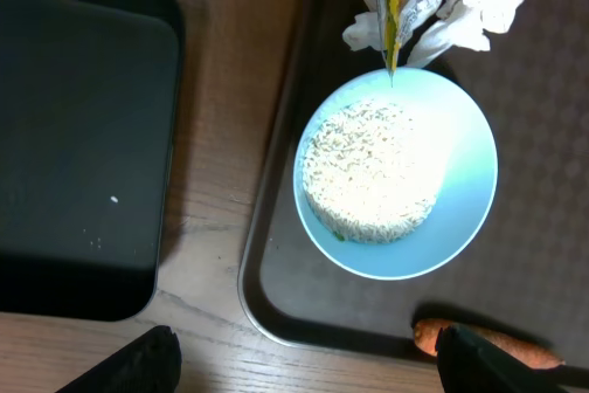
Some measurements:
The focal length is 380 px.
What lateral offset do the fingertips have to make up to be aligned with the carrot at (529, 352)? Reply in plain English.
Relative to the jaws, the side-to-side position of the carrot at (529, 352) is 6.8 inches right.

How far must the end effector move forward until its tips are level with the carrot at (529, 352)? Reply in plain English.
Ignoring sideways offset, the carrot at (529, 352) is ahead of the fingertips along the gripper's axis by 5.5 inches.

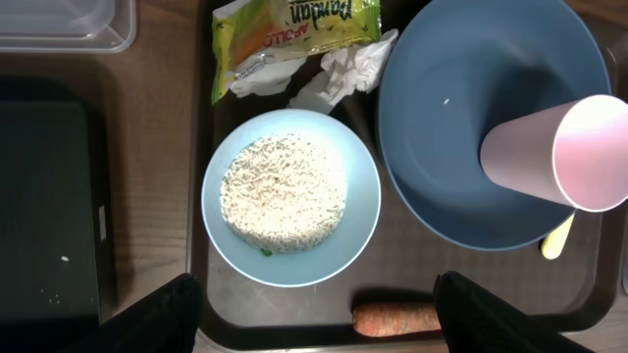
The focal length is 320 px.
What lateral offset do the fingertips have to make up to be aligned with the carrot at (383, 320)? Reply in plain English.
Relative to the jaws, the side-to-side position of the carrot at (383, 320) is 2.2 inches right.

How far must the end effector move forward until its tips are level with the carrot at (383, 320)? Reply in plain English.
Ignoring sideways offset, the carrot at (383, 320) is ahead of the fingertips along the gripper's axis by 4.4 inches.

